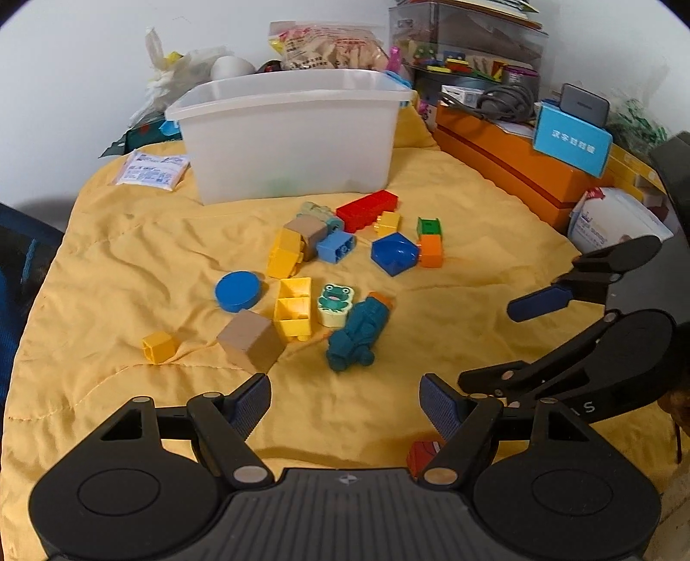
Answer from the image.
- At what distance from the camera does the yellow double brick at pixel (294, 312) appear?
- ~22.9 cm
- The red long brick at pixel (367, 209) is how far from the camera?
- ~32.0 cm
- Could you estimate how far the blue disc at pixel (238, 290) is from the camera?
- ~25.0 cm
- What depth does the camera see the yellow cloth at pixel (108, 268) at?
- ~25.6 cm
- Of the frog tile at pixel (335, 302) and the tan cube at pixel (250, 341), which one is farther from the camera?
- the frog tile
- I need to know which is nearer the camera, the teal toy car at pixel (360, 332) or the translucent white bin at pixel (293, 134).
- the teal toy car
